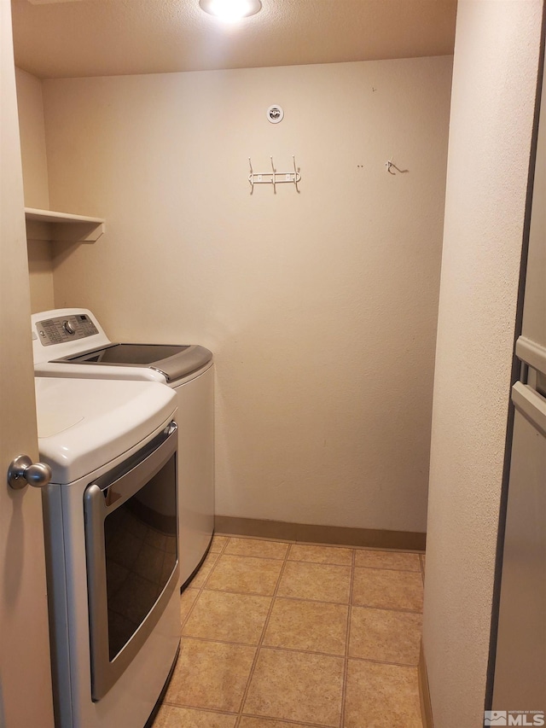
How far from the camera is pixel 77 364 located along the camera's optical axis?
224 centimetres

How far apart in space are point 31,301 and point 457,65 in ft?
6.84

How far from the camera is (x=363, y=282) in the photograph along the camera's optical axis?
8.37 feet

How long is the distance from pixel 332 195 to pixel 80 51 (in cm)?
119

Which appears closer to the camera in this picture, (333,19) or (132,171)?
(333,19)

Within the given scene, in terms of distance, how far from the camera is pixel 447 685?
1.33m

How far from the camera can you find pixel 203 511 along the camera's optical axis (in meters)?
2.59

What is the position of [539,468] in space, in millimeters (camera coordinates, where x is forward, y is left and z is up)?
(729, -347, -137)

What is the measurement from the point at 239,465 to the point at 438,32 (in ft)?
6.71

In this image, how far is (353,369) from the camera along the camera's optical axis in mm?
2623

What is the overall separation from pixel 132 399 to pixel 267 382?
117cm

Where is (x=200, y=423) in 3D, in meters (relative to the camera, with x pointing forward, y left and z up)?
(2.51, 0.32, -0.27)

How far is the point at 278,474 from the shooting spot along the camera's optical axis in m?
2.78

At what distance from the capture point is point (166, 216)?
2.67 metres

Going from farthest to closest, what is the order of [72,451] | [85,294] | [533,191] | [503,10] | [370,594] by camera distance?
[85,294] > [370,594] > [72,451] > [503,10] > [533,191]

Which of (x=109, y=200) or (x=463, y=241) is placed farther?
(x=109, y=200)

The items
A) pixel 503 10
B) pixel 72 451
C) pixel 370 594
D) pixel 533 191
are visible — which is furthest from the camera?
pixel 370 594

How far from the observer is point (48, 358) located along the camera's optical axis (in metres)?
2.34

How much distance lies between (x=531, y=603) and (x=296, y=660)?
1439 mm

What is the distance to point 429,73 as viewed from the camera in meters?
2.36

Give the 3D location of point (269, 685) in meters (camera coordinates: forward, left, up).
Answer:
(1.84, 0.01, -1.06)

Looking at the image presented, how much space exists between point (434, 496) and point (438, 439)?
0.18m
